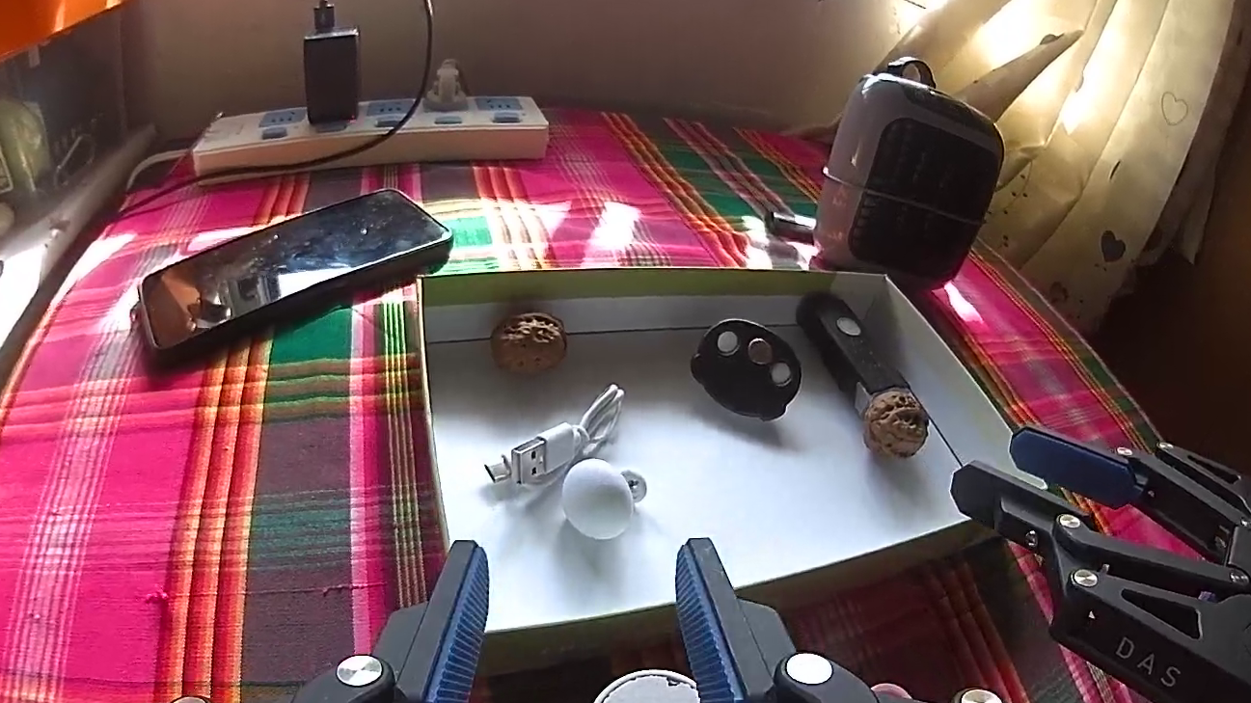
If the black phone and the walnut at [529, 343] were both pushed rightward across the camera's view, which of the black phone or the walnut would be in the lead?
the walnut
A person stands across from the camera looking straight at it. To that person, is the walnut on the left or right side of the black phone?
left
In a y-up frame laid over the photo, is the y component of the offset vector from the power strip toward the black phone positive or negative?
negative
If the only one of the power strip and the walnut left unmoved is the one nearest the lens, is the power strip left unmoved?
no
